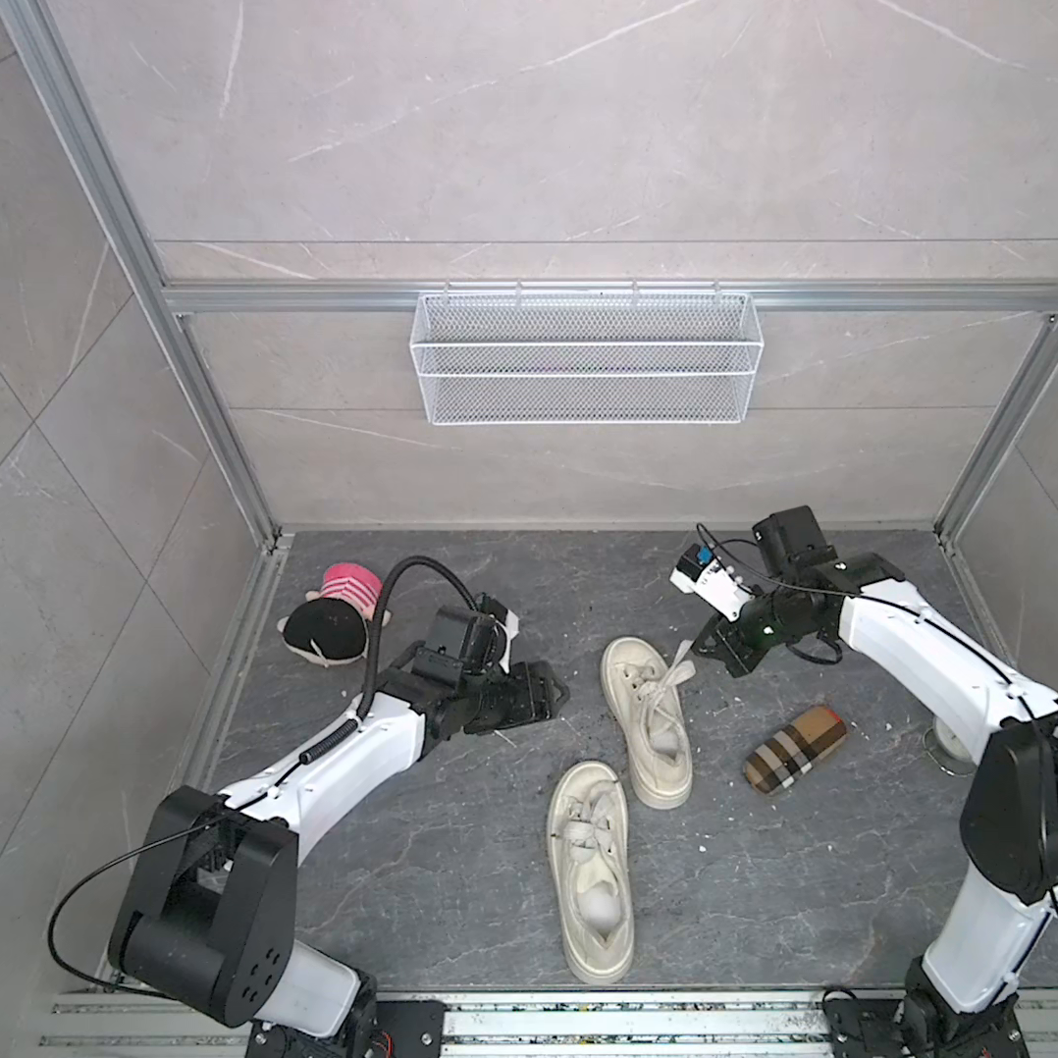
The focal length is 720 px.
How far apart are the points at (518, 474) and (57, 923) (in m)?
0.89
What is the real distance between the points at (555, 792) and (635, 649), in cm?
24.0
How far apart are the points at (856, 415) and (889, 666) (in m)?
0.61
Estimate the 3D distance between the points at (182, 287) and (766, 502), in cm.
92.6
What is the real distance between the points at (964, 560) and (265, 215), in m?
1.21
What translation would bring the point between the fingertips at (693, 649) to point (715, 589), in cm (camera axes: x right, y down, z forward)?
1.2, -7.5, -8.3
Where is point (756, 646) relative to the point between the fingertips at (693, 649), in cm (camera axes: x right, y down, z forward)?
5.4, -1.1, -9.8
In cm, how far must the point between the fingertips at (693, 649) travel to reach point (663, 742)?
13.0
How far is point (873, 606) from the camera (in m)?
0.62
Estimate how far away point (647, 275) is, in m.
0.93
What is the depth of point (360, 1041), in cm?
67.3
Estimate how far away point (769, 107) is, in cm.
78.4
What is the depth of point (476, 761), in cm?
95.7
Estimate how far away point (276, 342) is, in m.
1.00
